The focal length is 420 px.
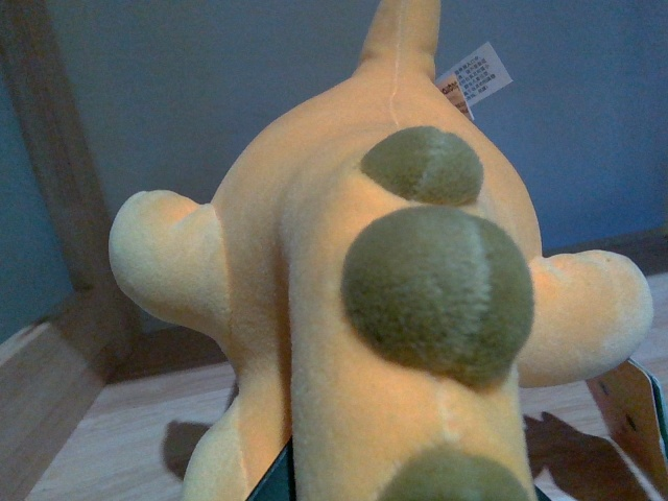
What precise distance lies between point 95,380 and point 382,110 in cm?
28.6

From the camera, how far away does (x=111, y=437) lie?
0.847ft

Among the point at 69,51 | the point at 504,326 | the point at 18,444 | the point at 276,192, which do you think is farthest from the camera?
the point at 69,51

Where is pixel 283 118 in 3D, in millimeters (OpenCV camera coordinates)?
(-17, -46, 140)

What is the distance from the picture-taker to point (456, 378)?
53 mm

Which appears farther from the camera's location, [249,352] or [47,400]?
[47,400]

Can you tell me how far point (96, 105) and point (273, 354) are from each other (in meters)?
0.32

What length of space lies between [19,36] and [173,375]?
0.26 meters

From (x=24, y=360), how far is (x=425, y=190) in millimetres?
266

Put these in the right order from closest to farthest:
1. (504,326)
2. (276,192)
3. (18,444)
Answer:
(504,326), (276,192), (18,444)

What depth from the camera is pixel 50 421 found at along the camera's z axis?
9.76 inches

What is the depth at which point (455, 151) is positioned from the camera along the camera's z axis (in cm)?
6.4

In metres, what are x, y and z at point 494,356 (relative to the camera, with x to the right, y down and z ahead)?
(0.020, 0.013, 0.052)

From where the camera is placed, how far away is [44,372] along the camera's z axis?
24.9 cm

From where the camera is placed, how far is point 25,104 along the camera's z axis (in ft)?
0.95

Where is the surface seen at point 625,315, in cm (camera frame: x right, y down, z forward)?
(8.9, 1.8, 12.5)

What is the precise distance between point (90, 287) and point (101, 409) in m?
0.10

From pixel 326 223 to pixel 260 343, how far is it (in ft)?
0.19

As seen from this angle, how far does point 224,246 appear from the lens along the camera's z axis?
0.12 meters

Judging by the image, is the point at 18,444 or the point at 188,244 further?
the point at 18,444

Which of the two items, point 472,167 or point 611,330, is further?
point 611,330

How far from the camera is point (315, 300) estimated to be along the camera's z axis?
0.06m

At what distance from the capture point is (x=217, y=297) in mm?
122
